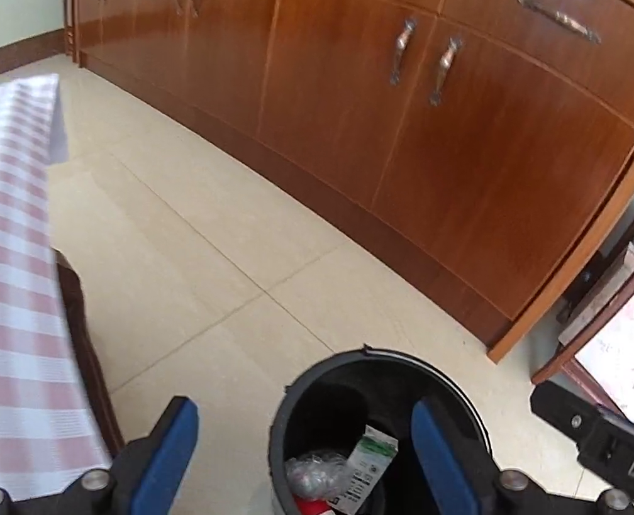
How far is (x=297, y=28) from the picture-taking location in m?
0.740

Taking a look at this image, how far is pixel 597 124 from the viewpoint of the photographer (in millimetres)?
447

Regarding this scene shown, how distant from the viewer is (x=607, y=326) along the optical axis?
59.3 centimetres

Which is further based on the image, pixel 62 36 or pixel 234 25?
pixel 62 36

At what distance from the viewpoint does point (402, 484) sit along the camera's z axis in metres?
0.465

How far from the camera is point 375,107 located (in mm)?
718

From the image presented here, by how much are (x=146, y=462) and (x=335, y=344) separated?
65.3 centimetres

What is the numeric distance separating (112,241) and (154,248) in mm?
106

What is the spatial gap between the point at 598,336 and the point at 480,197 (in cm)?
37.9

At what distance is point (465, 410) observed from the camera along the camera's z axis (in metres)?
0.388

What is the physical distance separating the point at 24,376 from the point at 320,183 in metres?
0.839

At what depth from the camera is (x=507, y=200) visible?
2.016 ft

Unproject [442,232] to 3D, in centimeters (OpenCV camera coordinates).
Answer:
(25.1, -5.3, 74.2)

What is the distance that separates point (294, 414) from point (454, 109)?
0.556 meters

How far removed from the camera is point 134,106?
1301mm

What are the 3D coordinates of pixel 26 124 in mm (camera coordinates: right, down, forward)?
(-273, -138, 275)

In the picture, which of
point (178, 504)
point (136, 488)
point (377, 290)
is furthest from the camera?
point (377, 290)

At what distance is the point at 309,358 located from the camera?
67.6cm

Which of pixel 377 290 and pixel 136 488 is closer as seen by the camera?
pixel 136 488

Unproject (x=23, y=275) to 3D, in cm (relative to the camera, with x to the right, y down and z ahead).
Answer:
(-15.9, 0.5, 16.5)

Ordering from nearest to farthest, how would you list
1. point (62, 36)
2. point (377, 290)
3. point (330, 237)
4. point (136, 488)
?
1. point (136, 488)
2. point (377, 290)
3. point (330, 237)
4. point (62, 36)

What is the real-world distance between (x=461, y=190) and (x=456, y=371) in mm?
357

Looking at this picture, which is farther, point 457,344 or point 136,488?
point 457,344
